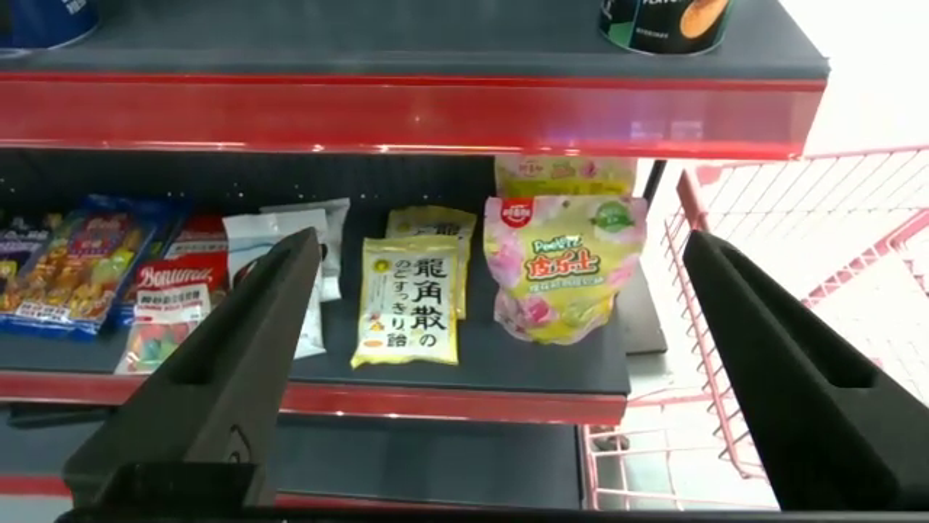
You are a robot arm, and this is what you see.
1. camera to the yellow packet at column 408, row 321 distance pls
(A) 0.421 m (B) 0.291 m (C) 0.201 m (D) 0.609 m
(D) 0.609 m
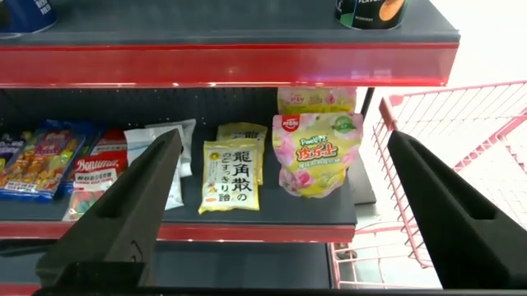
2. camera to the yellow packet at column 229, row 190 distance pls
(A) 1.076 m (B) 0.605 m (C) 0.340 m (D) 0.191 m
(B) 0.605 m
